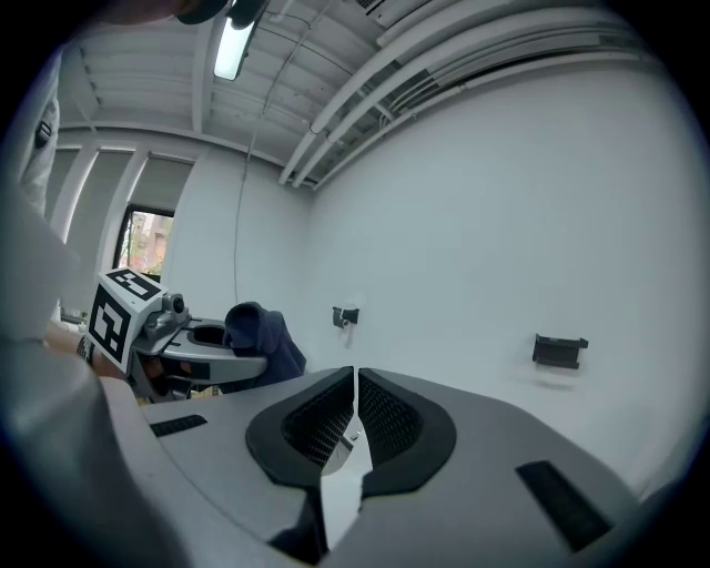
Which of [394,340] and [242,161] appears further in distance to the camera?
[242,161]

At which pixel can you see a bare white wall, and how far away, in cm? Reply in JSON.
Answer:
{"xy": [500, 221], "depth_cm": 53.5}

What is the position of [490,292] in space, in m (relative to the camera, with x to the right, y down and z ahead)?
(0.522, 0.022, 0.552)

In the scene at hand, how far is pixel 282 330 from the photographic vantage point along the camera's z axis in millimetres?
164

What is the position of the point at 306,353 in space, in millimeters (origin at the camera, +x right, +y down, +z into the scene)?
(-518, 686, 1615)

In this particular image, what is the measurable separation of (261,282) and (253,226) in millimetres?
623

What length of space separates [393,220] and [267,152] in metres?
1.667

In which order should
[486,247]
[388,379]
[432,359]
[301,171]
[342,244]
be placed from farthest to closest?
[301,171] > [342,244] > [432,359] > [486,247] > [388,379]

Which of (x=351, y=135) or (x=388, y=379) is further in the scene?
(x=351, y=135)

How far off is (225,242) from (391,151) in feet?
5.770

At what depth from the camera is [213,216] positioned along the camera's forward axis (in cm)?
134.0

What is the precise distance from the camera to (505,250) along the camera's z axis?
520mm

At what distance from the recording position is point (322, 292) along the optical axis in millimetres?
1516

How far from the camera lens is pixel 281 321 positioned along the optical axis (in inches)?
6.62

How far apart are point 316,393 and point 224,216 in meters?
2.073

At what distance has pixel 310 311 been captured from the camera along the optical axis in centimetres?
165.4

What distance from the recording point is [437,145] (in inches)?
30.42

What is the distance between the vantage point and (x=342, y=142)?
1.448m
